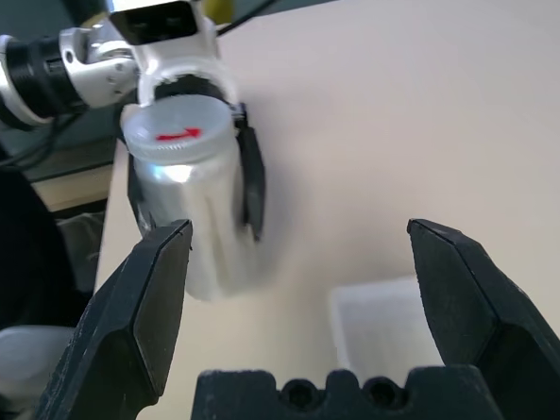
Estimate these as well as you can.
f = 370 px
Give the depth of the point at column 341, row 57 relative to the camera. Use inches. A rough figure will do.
~21 inches
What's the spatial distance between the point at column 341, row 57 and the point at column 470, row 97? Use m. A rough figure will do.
~0.20 metres
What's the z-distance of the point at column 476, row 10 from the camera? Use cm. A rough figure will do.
~59 centimetres
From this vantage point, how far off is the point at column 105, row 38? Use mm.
~262 millimetres
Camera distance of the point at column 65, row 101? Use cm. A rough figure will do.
~28 centimetres
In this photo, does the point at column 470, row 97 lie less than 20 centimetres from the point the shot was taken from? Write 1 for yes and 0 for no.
0
